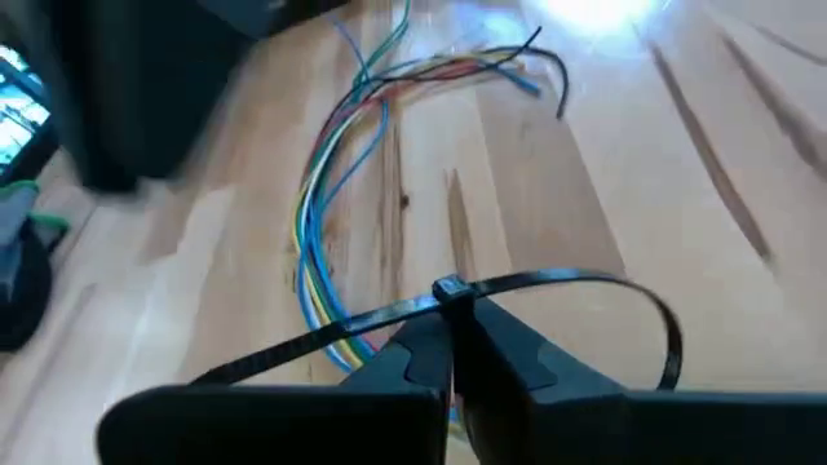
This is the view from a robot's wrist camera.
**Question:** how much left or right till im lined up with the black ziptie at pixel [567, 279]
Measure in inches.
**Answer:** right: 2

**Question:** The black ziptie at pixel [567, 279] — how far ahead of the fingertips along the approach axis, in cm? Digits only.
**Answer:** 5

